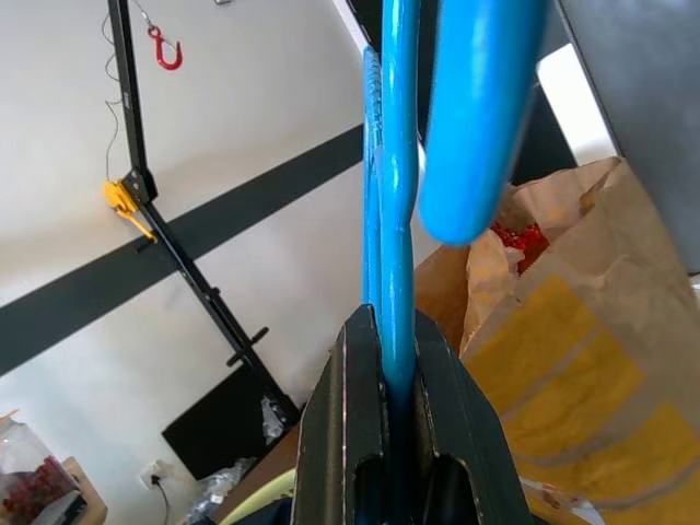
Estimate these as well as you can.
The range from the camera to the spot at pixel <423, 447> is 67 millimetres.
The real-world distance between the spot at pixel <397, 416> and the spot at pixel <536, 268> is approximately 222 millimetres.
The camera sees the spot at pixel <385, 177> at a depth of 79 millimetres.
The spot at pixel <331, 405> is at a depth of 72 millimetres.
